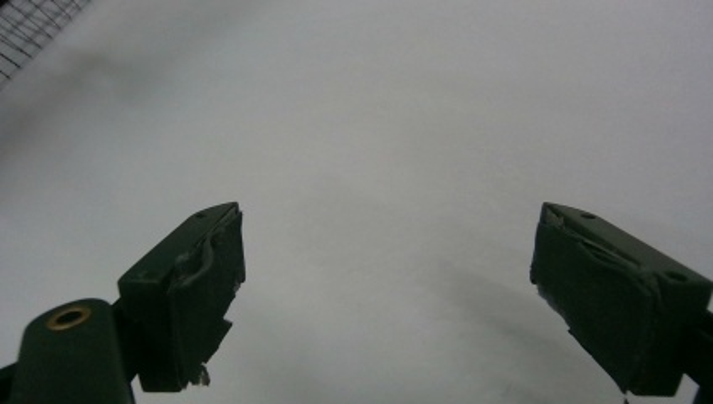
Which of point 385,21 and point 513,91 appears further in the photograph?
point 385,21

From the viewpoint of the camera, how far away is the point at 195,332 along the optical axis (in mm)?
71

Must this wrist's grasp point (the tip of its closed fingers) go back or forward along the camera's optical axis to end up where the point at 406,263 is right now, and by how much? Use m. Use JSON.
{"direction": "forward", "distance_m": 0.040}

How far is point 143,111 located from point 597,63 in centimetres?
27.0

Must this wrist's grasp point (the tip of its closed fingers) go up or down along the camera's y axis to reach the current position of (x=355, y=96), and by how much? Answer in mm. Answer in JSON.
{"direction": "up", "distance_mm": 64}

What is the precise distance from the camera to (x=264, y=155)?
0.201m

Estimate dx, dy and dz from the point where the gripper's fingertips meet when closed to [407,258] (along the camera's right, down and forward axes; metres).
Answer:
(0.013, 0.017, 0.040)

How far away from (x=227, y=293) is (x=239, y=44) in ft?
0.715

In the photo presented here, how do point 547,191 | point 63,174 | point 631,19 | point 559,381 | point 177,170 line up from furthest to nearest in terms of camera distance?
point 63,174
point 177,170
point 631,19
point 547,191
point 559,381

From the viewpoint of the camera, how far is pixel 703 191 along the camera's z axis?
132 mm

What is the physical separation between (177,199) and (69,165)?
0.351ft

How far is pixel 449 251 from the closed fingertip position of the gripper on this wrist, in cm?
4.9

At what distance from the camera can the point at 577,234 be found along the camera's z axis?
0.078m

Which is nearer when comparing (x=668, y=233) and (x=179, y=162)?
(x=668, y=233)

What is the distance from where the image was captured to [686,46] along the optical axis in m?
0.157

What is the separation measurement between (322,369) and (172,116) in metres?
0.188

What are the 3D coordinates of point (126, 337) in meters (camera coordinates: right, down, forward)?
(-0.041, 0.024, 0.065)

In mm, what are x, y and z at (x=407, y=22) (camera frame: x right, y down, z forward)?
(30, -104, 213)

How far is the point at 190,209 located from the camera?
200 millimetres

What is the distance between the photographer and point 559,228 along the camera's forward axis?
0.271 ft

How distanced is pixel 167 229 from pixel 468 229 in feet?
0.514

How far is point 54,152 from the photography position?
0.260 m

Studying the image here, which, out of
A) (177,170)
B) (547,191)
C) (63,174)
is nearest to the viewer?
(547,191)

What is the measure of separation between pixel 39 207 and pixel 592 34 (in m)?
0.338

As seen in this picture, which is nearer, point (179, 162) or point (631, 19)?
point (631, 19)

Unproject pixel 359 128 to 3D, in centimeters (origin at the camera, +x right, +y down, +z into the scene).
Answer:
(0.2, -3.8, 18.9)

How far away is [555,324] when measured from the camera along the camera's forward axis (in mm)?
127
